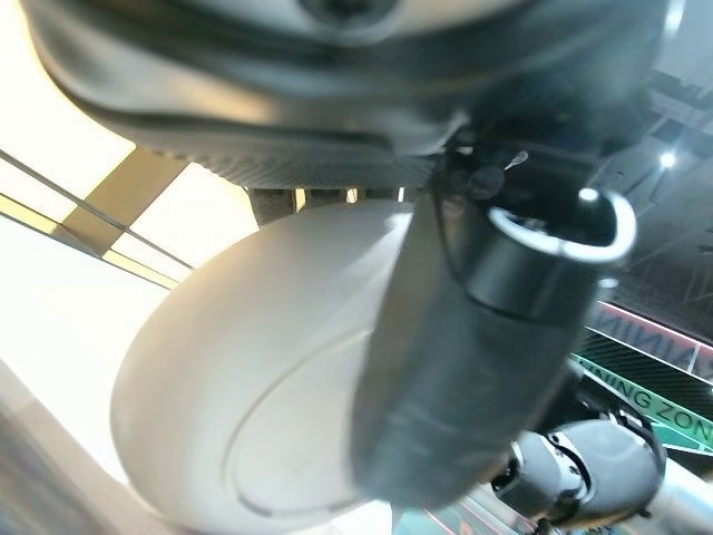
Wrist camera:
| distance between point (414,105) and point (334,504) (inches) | 5.3 |
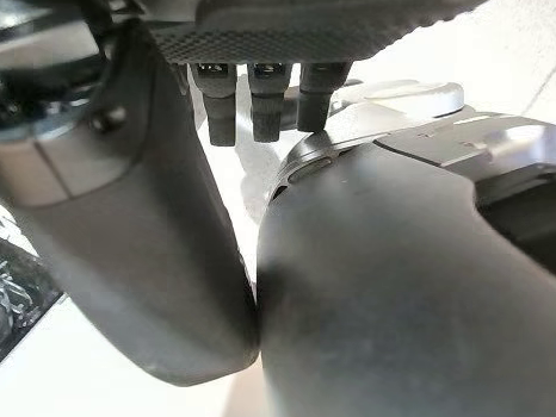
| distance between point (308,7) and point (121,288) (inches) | 2.3 |
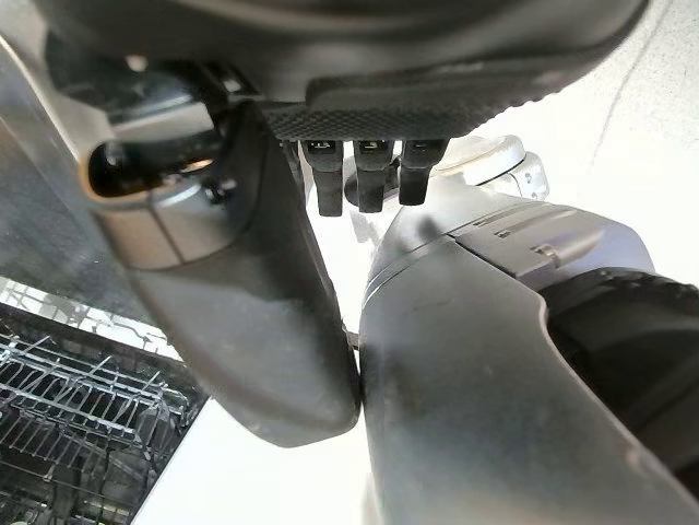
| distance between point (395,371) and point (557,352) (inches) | 1.3 |
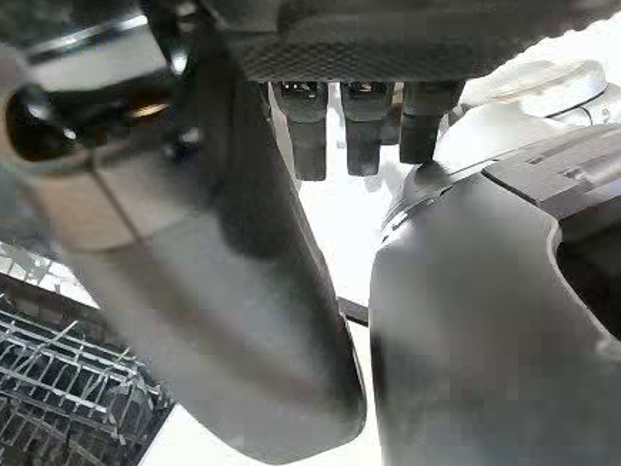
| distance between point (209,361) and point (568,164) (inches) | 3.7 |
